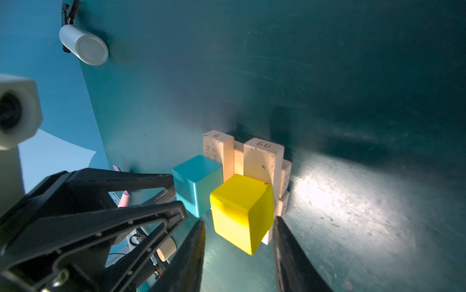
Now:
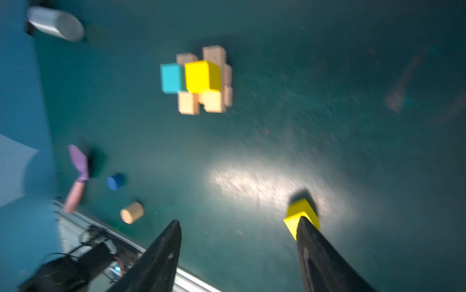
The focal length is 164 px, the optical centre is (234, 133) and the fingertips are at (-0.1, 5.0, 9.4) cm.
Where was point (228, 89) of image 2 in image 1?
[282, 201]
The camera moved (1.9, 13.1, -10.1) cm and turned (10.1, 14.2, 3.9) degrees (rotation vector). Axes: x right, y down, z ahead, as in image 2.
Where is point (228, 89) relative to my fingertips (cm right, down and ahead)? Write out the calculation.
Same point in image 1: (282, 201)
Lens distortion: small
Without the rotation = (282, 201) rotated by (-10.1, -14.2, -3.9) degrees = (248, 231)
Parallax in y = 231 - 89 = 142 px
Pixels from centre = 231 - 133 = 98 px
Depth = (focal length * move down - pixels from centre * move ahead) / parallax = (164 * 13.1 - 98 * (-10.1)) / 142 = (2148.4 - (-989.8)) / 142 = 3138.2 / 142 = 22.1 cm
Right of the camera ≈ -0.9 cm
Down from the camera ≈ -5.5 cm
Offset = (right, down, depth) - fingertips = (-0.9, -5.5, 22.1) - (-0.1, 5.0, 9.4) = (-0.8, -10.5, 12.7) cm
Would closing now pinch that exact spot? no
